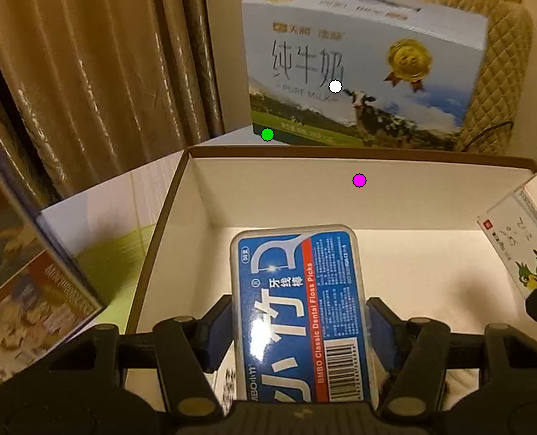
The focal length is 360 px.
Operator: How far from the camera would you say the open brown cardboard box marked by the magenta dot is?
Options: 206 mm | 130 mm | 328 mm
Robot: 328 mm
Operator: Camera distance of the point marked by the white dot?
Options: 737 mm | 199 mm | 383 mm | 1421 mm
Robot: 383 mm
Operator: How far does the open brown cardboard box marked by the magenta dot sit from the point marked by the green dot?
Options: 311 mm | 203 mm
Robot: 203 mm
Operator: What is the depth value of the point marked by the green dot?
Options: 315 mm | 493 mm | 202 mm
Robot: 493 mm
